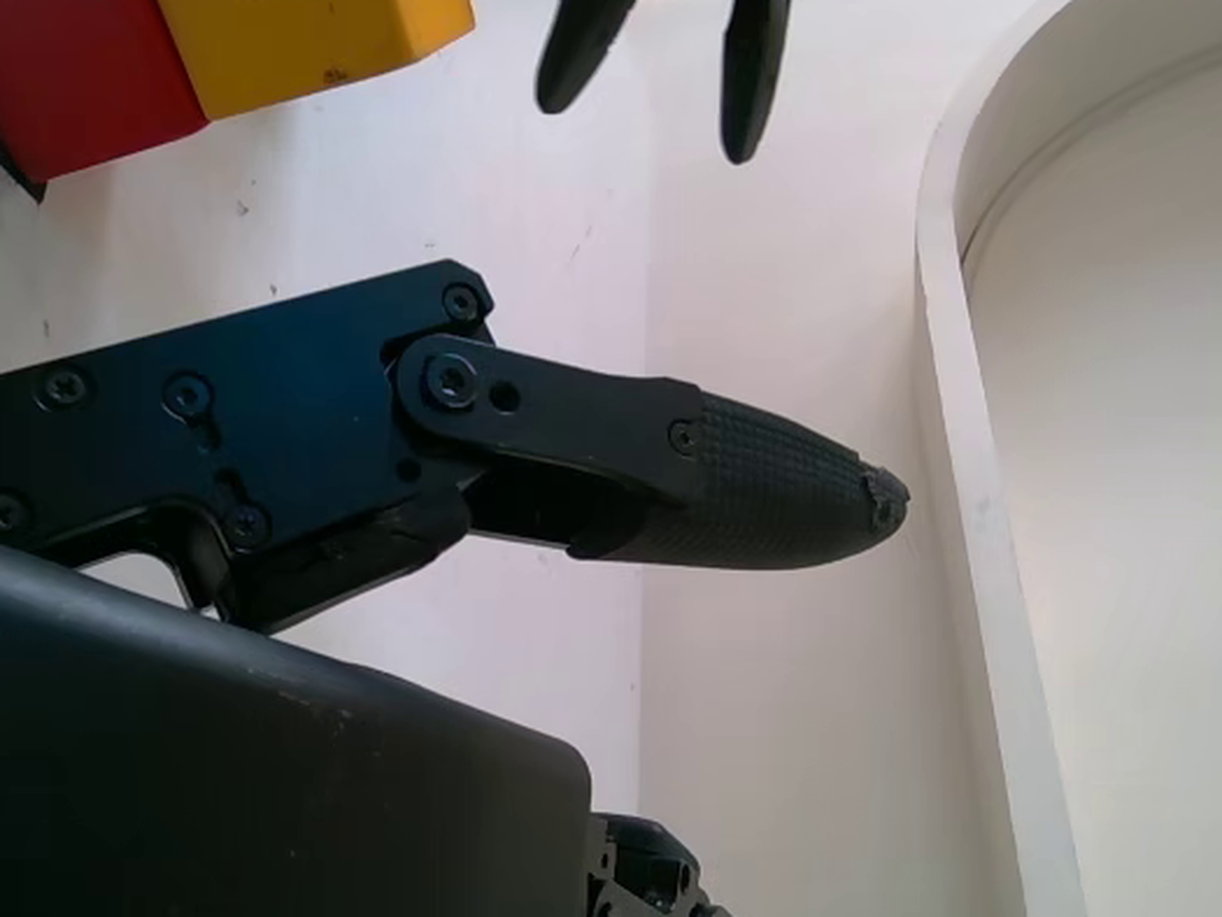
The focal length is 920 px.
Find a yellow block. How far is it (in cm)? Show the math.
Pixel: (310, 17)
Opposite edges: (175, 43), (450, 43)
Size in pixels = 450 − 175 = 275 px
True size ≈ 5.1 cm
Depth = focal length × true size ÷ size in pixels = 920 × 5.1 ÷ 275 = 17.1 cm
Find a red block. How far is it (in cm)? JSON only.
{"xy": [45, 61], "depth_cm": 17.3}
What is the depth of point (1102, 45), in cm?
87.0
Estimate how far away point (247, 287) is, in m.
0.262
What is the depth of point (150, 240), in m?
0.227
